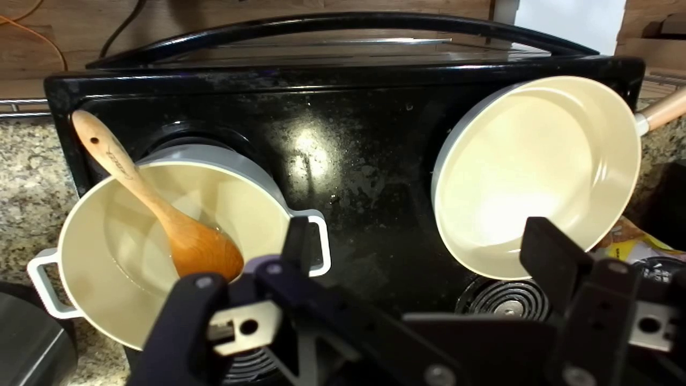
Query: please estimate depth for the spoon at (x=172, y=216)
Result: About 42.4 centimeters.
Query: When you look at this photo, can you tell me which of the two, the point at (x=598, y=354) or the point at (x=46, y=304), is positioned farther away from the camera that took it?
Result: The point at (x=46, y=304) is deeper.
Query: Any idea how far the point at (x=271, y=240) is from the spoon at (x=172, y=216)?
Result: That's roughly 14.2 centimeters.
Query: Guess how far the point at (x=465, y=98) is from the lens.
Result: Depth: 52.1 centimeters.
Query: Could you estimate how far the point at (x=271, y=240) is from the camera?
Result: Maybe 52.8 centimeters.
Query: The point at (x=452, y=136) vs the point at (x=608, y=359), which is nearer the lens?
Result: the point at (x=608, y=359)
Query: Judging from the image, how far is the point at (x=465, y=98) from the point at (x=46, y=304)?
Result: Around 54.4 centimeters, point to point.
